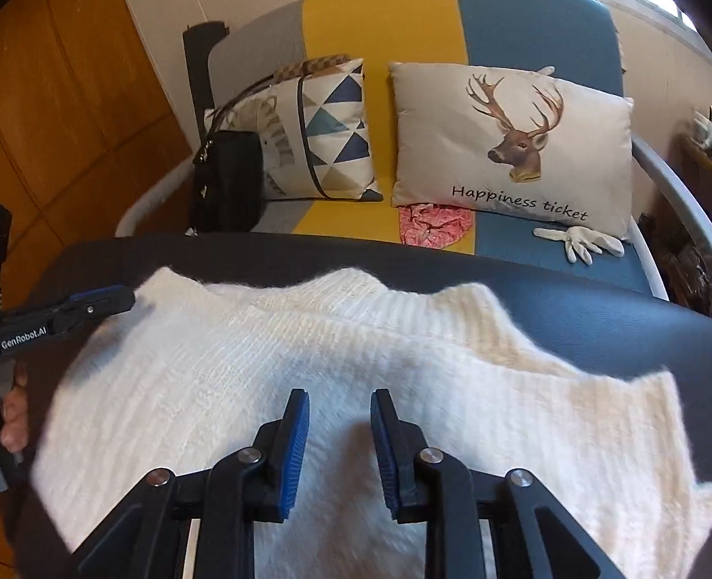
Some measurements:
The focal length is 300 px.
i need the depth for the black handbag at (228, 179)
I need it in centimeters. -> ~58.3 centimeters.
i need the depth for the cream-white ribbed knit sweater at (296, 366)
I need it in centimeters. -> ~14.6 centimeters.
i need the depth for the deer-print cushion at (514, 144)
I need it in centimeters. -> ~43.7 centimeters.
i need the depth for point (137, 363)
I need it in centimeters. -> ~15.6 centimeters.
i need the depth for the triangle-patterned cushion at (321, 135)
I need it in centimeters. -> ~57.5 centimeters.
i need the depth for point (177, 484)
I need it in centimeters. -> ~5.8 centimeters.
